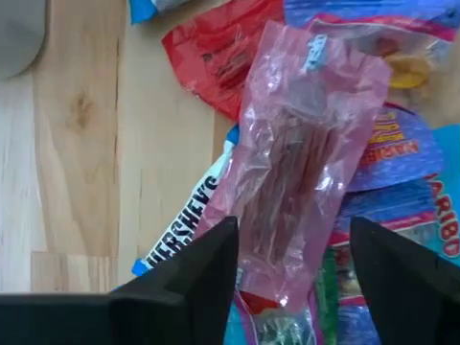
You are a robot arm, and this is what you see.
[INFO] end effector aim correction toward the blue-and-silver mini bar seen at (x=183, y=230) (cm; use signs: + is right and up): [-5, -2]
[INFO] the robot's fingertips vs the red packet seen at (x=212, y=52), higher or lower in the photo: lower
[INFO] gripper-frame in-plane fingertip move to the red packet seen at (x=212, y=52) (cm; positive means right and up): [-3, 6]
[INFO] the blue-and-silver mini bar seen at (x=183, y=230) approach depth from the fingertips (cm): 3
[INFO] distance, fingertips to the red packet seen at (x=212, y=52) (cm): 8
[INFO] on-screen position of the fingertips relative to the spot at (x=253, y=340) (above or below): above
